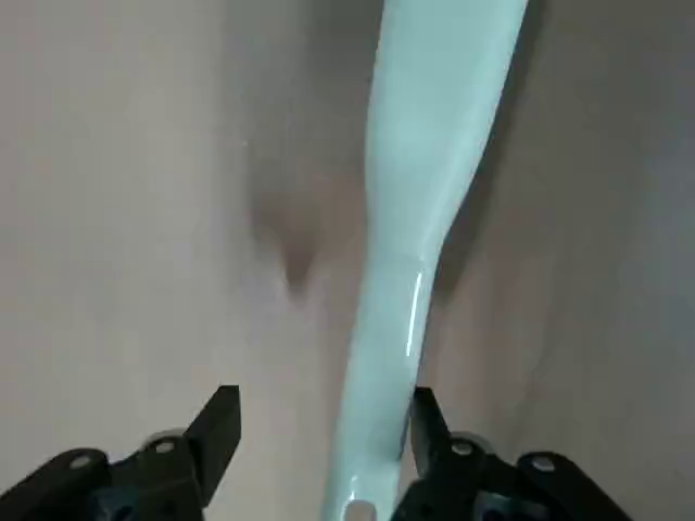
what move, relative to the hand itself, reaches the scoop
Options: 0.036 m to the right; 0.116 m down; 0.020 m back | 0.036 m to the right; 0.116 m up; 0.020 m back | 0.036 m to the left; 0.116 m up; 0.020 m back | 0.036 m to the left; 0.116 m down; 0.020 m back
0.036 m to the right; 0.116 m up; 0.020 m back
